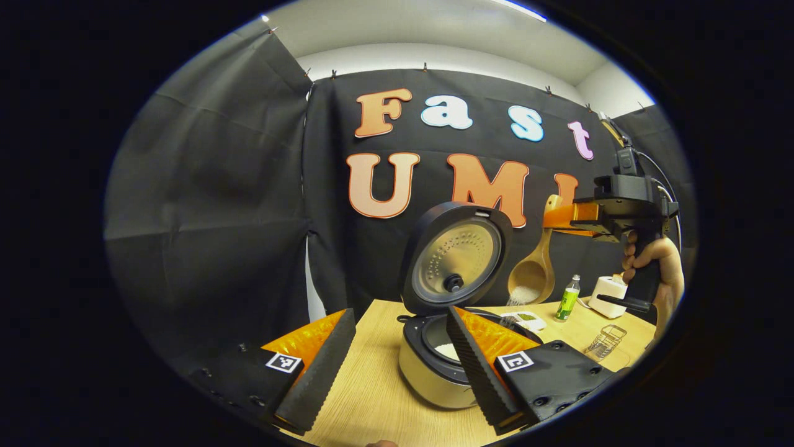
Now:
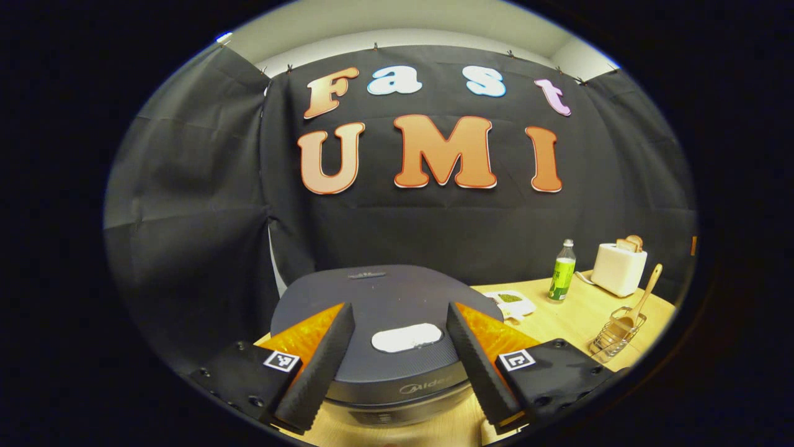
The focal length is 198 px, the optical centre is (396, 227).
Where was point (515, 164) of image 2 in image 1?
[542, 207]
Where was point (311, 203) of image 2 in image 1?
[354, 222]
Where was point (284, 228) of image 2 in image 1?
[322, 243]
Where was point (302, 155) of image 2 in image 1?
[351, 175]
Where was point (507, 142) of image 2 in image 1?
[538, 187]
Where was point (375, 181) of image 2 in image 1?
[423, 211]
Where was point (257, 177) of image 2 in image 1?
[299, 190]
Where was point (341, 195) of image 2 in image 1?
[389, 220]
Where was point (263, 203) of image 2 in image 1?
[304, 216]
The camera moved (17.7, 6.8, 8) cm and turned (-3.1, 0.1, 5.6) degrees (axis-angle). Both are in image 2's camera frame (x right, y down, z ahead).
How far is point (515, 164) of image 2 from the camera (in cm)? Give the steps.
In image 1: (542, 207)
Lens distortion: too large to triangulate
Depth ~ 59.9 cm
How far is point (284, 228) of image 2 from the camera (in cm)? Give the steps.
In image 1: (322, 243)
Lens distortion: too large to triangulate
Depth ~ 83.0 cm
